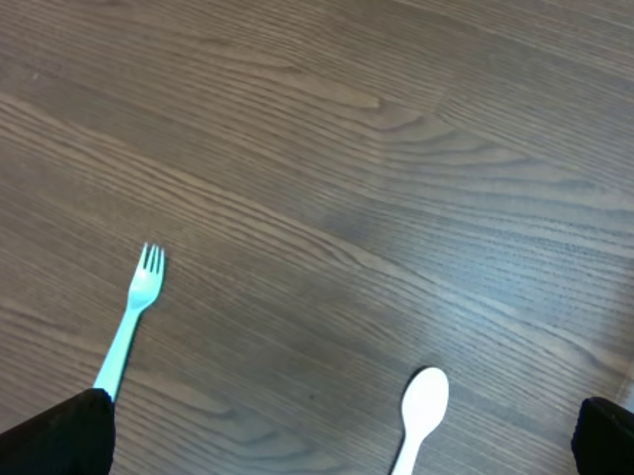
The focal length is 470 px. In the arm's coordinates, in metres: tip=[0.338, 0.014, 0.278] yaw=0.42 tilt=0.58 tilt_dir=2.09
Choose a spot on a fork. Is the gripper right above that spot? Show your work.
Fork: pixel (149, 272)
Going straight down, the gripper lands at: (369, 332)
Gap right in the picture ≈ -0.182 m
Gap up in the picture ≈ 0.045 m
Picture right, in the arm's axes = (cos(yaw), sin(yaw)) = (cos(0.42), sin(0.42)) = (0.913, 0.408)
Picture up, in the arm's axes = (-sin(yaw), cos(yaw)) = (-0.408, 0.913)
Move = gap right × picture right + gap up × picture up = -0.182 × (0.913, 0.408) + 0.045 × (-0.408, 0.913) = (-0.185, -0.033) m
Target = tip + move = (0.338, 0.014) + (-0.185, -0.033) = (0.153, -0.019) m
Distance to move = √((-0.185)² + (-0.033)²) = 0.188 m
Lined up (within 0.02 m)? 0.188 ≥ 0.02, so no
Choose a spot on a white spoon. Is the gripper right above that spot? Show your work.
White spoon: pixel (426, 397)
Going straight down, the gripper lands at: (369, 332)
Gap right in the picture ≈ 0.045 m
Gap up in the picture ≈ -0.049 m
Picture right, in the arm's axes = (cos(yaw), sin(yaw)) = (cos(0.42), sin(0.42)) = (0.913, 0.408)
Picture up, in the arm's axes = (-sin(yaw), cos(yaw)) = (-0.408, 0.913)
Move = gap right × picture right + gap up × picture up = 0.045 × (0.913, 0.408) + (-0.049) × (-0.408, 0.913) = (0.061, -0.026) m
Target = tip + move = (0.338, 0.014) + (0.061, -0.026) = (0.399, -0.012) m
Distance to move = √(0.061² + (-0.026)²) = 0.066 m
Lined up (within 0.02 m)? 0.066 ≥ 0.02, so no
